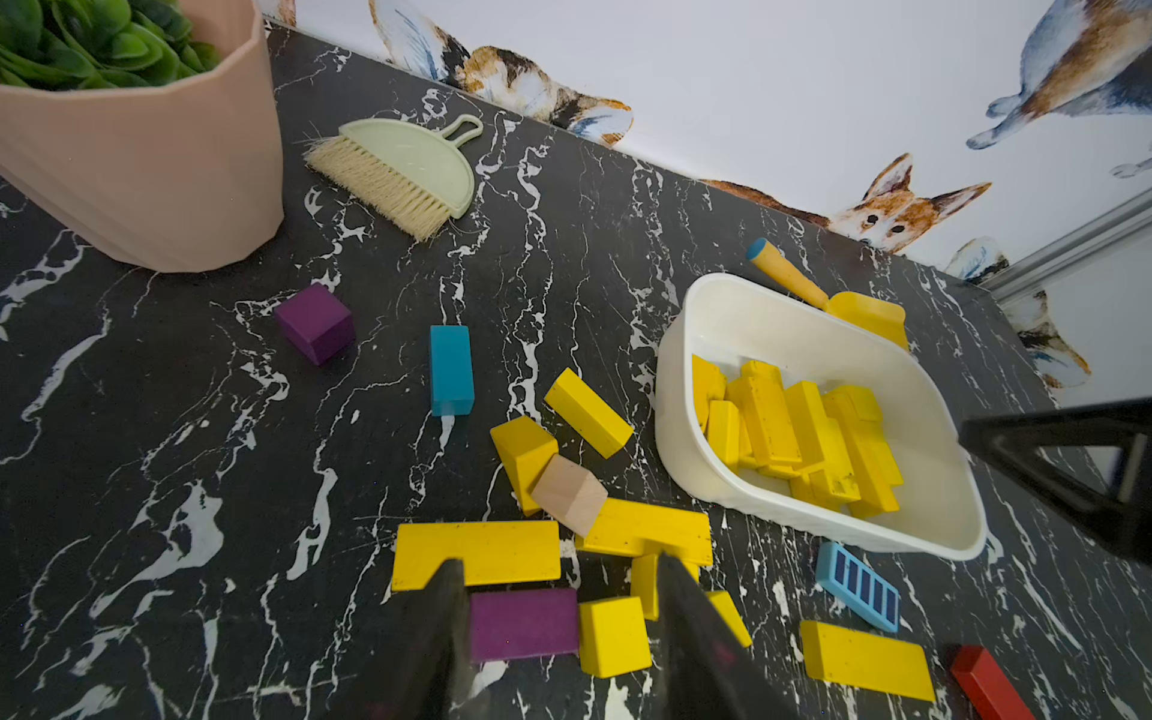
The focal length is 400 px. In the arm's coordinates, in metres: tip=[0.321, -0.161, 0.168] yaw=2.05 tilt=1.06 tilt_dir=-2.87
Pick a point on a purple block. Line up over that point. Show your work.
Purple block: at (525, 623)
Going straight down, the gripper lands at: (465, 600)
Offset right in the image ≈ 0.030 m
Offset up in the image ≈ -0.010 m
Image right, in the arm's axes = (cos(yaw), sin(yaw)) = (cos(2.05), sin(2.05)) = (-0.461, 0.887)
Image up, in the arm's axes = (-sin(yaw), cos(yaw)) = (-0.887, -0.461)
Move = offset right × image right + offset up × image up = 0.030 × (-0.461, 0.887) + (-0.010) × (-0.887, -0.461) = (-0.005, 0.031) m
New position = tip + move = (0.321, -0.161) + (-0.005, 0.031) = (0.316, -0.130) m
Length of the move = √((-0.005)² + 0.031²) = 0.031 m
Lined up to begin with (within 0.02 m)? 0.031 ≥ 0.02, so no
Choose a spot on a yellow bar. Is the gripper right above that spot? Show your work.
Yellow bar: at (506, 551)
Going straight down, the gripper lands at: (465, 600)
Offset right in the image ≈ 0.017 m
Offset up in the image ≈ 0.022 m
Image right, in the arm's axes = (cos(yaw), sin(yaw)) = (cos(2.05), sin(2.05)) = (-0.461, 0.887)
Image up, in the arm's axes = (-sin(yaw), cos(yaw)) = (-0.887, -0.461)
Move = offset right × image right + offset up × image up = 0.017 × (-0.461, 0.887) + 0.022 × (-0.887, -0.461) = (-0.027, 0.005) m
New position = tip + move = (0.321, -0.161) + (-0.027, 0.005) = (0.294, -0.156) m
Length of the move = √((-0.027)² + 0.005²) = 0.027 m
Lined up (within 0.02 m)? 0.027 ≥ 0.02, so no
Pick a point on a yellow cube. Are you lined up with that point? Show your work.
Yellow cube: at (614, 633)
Going straight down, the gripper lands at: (465, 600)
Offset right in the image ≈ 0.074 m
Offset up in the image ≈ -0.015 m
Image right, in the arm's axes = (cos(yaw), sin(yaw)) = (cos(2.05), sin(2.05)) = (-0.461, 0.887)
Image up, in the arm's axes = (-sin(yaw), cos(yaw)) = (-0.887, -0.461)
Move = offset right × image right + offset up × image up = 0.074 × (-0.461, 0.887) + (-0.015) × (-0.887, -0.461) = (-0.021, 0.073) m
New position = tip + move = (0.321, -0.161) + (-0.021, 0.073) = (0.300, -0.088) m
Length of the move = √((-0.021)² + 0.073²) = 0.076 m
Lined up (within 0.02 m)? 0.076 ≥ 0.02, so no
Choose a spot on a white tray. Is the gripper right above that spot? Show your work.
White tray: at (738, 323)
Going straight down, the gripper lands at: (465, 600)
Offset right in the image ≈ 0.199 m
Offset up in the image ≈ 0.192 m
Image right, in the arm's axes = (cos(yaw), sin(yaw)) = (cos(2.05), sin(2.05)) = (-0.461, 0.887)
Image up, in the arm's axes = (-sin(yaw), cos(yaw)) = (-0.887, -0.461)
Move = offset right × image right + offset up × image up = 0.199 × (-0.461, 0.887) + 0.192 × (-0.887, -0.461) = (-0.262, 0.088) m
New position = tip + move = (0.321, -0.161) + (-0.262, 0.088) = (0.059, -0.073) m
Length of the move = √((-0.262)² + 0.088²) = 0.276 m
Lined up (within 0.02 m)? 0.276 ≥ 0.02, so no
